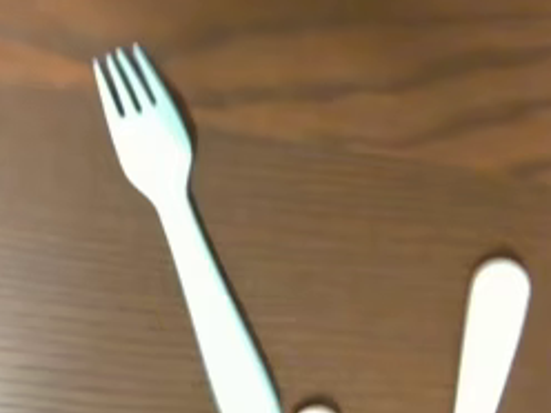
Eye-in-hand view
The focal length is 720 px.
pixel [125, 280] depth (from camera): 0.270m
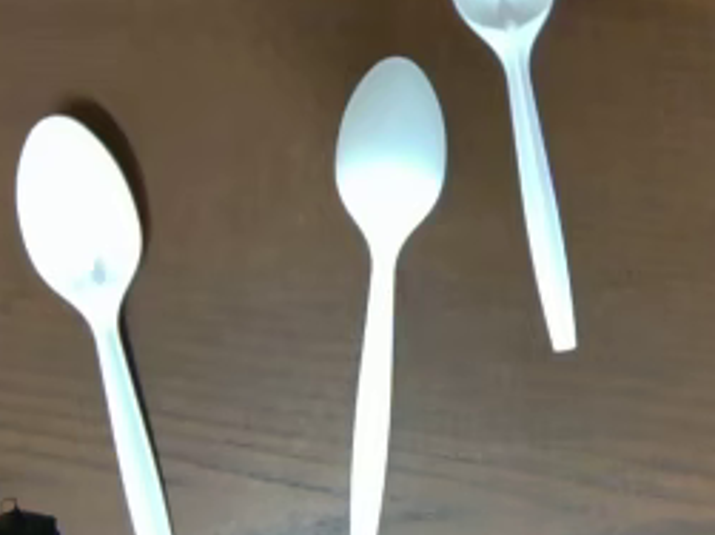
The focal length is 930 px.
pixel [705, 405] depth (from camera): 0.312m
